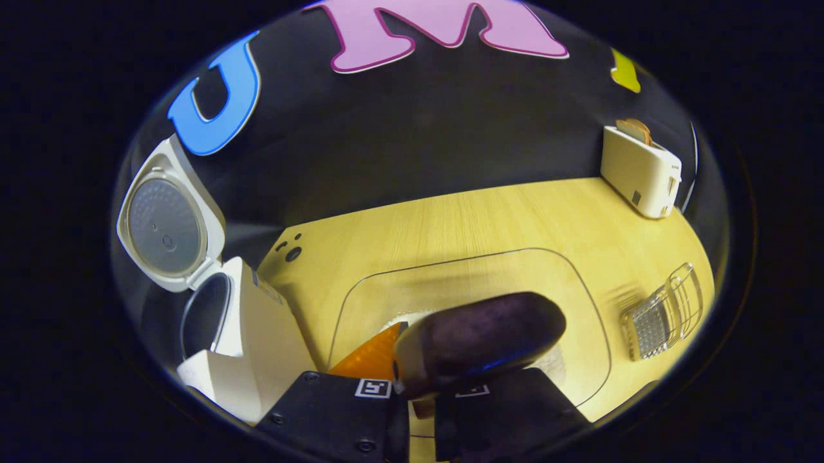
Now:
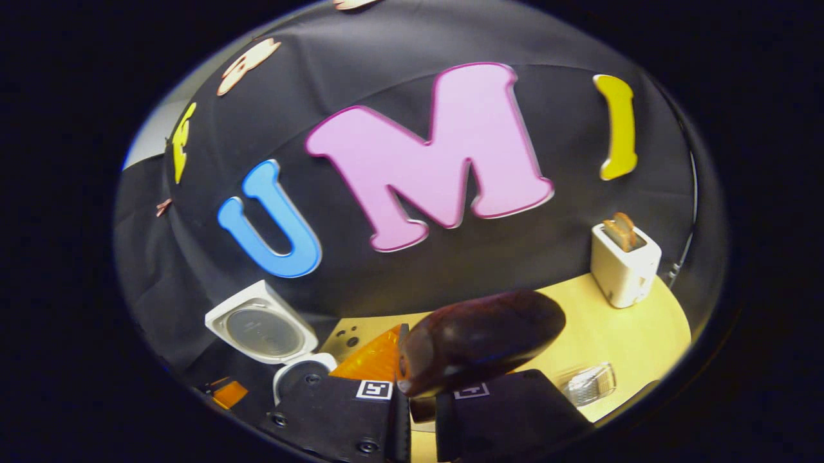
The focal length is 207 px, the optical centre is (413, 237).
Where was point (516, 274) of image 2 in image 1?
[523, 148]
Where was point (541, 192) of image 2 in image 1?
[557, 50]
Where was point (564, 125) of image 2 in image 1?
out of view
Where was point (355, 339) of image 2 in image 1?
[298, 251]
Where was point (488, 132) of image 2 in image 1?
out of view
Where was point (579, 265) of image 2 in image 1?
[587, 165]
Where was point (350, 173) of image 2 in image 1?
out of view
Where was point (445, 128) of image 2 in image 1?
out of view
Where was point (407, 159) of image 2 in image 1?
out of view
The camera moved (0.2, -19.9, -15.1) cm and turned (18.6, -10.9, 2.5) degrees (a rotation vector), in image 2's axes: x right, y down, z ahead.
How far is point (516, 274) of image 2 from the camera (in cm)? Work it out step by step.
Same point in image 1: (523, 148)
Lens distortion: too large to triangulate
Depth by eye ~ 46.7 cm
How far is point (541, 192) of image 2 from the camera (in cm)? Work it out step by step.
Same point in image 1: (557, 50)
Lens distortion: too large to triangulate
Depth by eye ~ 31.1 cm
